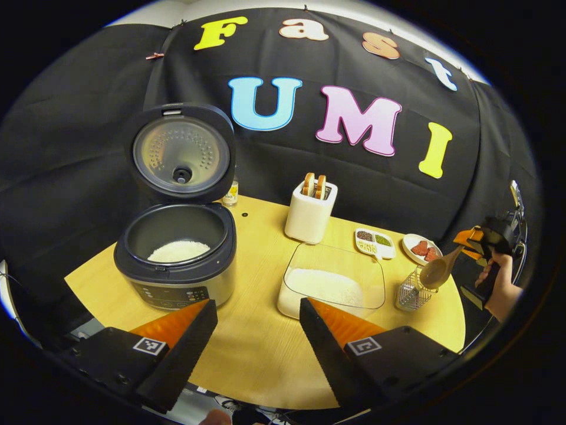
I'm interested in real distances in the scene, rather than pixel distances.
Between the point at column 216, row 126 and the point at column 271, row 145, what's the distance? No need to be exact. 0.53 metres.
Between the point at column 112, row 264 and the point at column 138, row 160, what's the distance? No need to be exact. 0.32 metres.
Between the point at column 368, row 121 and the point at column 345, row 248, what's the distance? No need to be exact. 0.59 metres.
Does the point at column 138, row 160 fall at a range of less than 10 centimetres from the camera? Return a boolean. False
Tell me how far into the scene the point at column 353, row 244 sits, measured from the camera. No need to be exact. 0.61 metres.
